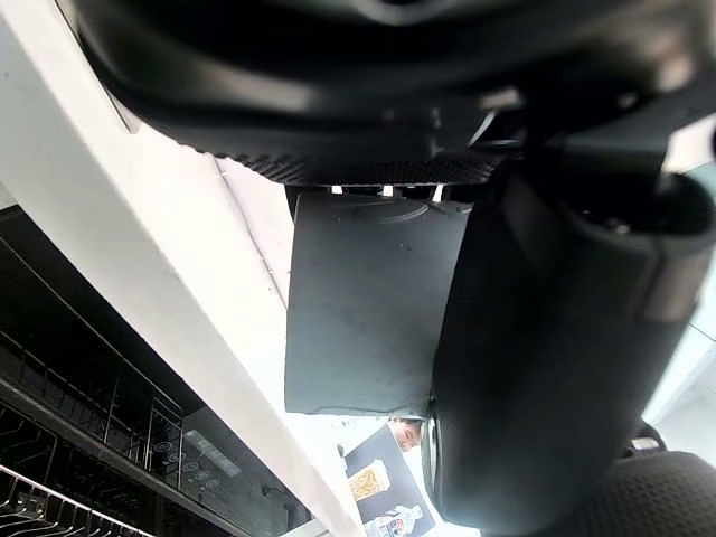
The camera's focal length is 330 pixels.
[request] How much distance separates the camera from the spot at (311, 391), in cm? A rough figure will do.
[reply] 9 centimeters.
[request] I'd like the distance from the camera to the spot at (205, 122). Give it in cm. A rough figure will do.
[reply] 5 centimeters.
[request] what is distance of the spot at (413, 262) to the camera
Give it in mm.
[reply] 84 millimeters.
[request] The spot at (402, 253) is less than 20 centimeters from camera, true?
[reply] Yes.
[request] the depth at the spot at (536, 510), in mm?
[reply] 62 millimeters.
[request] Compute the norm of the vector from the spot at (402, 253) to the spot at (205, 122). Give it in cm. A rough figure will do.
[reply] 5 centimeters.
